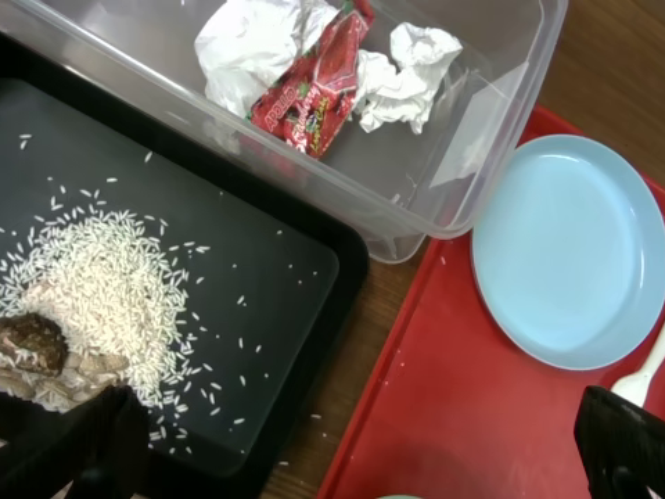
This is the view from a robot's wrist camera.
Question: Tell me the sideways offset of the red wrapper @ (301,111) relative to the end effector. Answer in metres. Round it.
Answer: 0.04 metres to the left, more or less.

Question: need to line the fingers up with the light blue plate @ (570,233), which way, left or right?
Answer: Pretty sure it's right.

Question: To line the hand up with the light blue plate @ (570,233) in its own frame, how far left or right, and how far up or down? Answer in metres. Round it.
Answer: The gripper should go 0.17 metres to the right and 0.08 metres down.

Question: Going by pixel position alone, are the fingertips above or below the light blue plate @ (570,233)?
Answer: The fingertips appear below the light blue plate @ (570,233) in the photo.

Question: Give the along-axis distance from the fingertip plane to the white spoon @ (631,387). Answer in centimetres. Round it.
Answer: 21 centimetres more.

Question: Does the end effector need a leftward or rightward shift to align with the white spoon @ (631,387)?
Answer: It's right for the white spoon @ (631,387).

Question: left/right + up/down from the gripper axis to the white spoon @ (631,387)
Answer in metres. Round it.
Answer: The sideways and vertical offset from the gripper's axis to the white spoon @ (631,387) is 0.22 metres to the right and 0.19 metres down.

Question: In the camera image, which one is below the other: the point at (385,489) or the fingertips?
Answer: The point at (385,489) appears below the fingertips in the camera image.

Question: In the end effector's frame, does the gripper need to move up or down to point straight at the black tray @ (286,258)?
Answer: To aim directly at the black tray @ (286,258), the end effector must shift, in its own frame, down.

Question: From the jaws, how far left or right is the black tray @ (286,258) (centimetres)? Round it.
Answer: About 5 centimetres to the left.

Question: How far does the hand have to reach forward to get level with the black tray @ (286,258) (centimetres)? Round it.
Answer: Estimated 20 centimetres.

